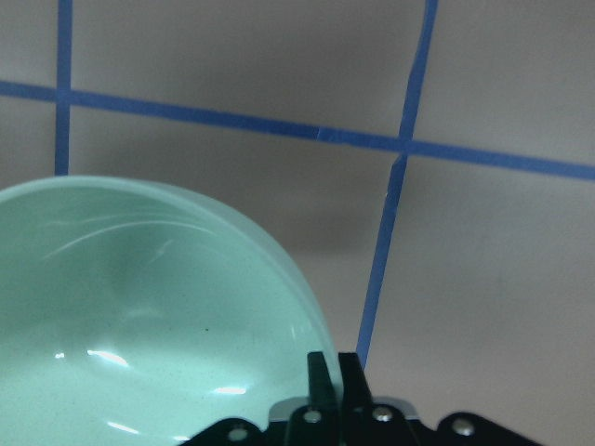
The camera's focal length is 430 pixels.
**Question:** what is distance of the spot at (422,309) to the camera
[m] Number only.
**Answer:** 0.320

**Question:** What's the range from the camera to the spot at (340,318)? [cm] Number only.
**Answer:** 32.4

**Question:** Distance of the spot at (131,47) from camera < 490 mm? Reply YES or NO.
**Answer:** YES

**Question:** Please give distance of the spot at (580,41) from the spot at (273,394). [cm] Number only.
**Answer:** 28.9

